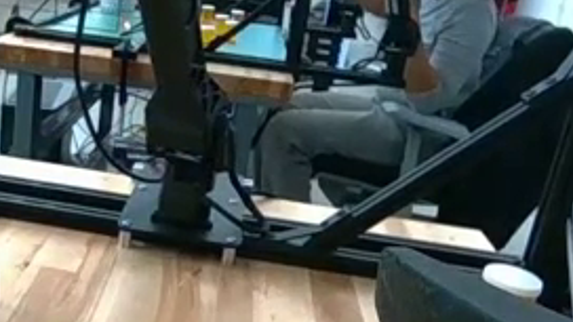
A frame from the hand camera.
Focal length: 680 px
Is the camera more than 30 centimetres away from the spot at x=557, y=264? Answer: Yes.
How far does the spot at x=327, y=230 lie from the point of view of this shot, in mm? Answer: I'd estimate 739 millimetres.
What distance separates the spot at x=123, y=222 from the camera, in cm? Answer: Looks like 70.4 centimetres.
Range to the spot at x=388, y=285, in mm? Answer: Roughly 108 millimetres from the viewpoint.
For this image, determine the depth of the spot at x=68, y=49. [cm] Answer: Roughly 165.1 centimetres.
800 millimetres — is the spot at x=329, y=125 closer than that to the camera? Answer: No.
